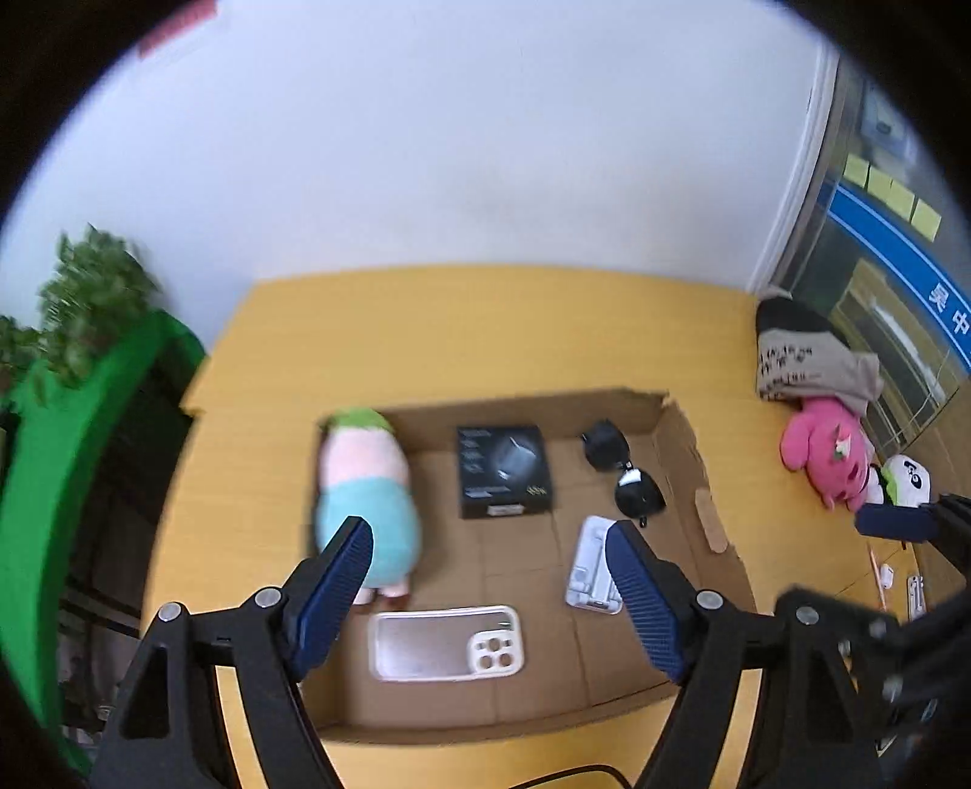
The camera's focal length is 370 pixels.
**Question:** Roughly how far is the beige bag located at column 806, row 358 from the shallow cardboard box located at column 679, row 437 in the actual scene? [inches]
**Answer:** Around 15.4 inches

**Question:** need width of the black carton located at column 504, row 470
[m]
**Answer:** Around 0.100 meters

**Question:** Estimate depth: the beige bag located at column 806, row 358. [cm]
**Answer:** Around 50.5 centimeters

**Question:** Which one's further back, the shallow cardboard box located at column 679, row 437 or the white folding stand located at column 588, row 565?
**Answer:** The shallow cardboard box

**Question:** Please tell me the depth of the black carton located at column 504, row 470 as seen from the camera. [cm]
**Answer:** Around 40.3 centimeters

